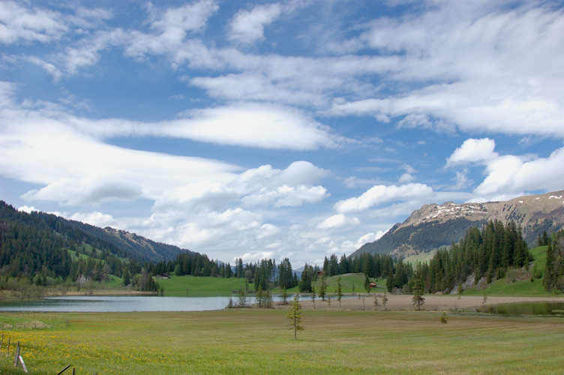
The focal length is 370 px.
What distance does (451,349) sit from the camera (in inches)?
1406

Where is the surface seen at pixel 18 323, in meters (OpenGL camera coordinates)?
(-34.99, -18.07, -48.88)

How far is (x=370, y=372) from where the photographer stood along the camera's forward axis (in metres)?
25.8

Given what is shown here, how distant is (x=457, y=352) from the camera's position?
110 ft

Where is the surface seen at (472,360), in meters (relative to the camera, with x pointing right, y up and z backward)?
(15.47, -14.01, -29.84)

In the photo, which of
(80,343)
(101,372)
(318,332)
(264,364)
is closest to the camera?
(101,372)

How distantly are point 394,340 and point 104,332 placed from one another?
37265 mm

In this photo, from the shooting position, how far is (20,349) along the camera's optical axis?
2642 cm

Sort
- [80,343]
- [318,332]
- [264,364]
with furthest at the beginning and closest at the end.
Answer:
[318,332] > [80,343] > [264,364]

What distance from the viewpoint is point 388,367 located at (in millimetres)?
27531

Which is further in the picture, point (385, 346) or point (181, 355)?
point (385, 346)

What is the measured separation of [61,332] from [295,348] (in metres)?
29.2

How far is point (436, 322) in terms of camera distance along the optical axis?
67.2m

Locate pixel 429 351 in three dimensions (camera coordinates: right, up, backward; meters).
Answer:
(13.88, -15.44, -34.69)

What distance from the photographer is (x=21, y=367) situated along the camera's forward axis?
63.9 feet

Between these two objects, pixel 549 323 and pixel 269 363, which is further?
pixel 549 323

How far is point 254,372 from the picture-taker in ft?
80.8

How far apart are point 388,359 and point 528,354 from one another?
41.4ft

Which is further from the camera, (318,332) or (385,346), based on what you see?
(318,332)

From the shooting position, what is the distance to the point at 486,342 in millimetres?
40094

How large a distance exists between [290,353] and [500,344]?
73.7ft

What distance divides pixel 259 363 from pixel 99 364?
1105 cm

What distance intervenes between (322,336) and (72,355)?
30.6 m
